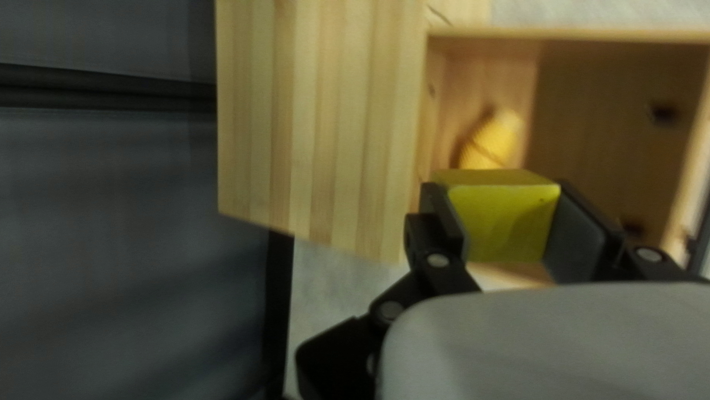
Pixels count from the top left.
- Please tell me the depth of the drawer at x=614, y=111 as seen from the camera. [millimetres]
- 332 millimetres
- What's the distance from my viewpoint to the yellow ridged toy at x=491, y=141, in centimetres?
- 36.3 centimetres
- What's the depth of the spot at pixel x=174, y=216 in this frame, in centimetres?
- 53.0 centimetres
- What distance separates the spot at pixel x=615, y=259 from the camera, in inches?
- 4.4 inches
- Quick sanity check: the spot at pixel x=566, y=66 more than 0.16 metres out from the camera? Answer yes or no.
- Yes
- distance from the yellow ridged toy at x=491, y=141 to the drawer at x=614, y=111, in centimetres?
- 9.9 centimetres
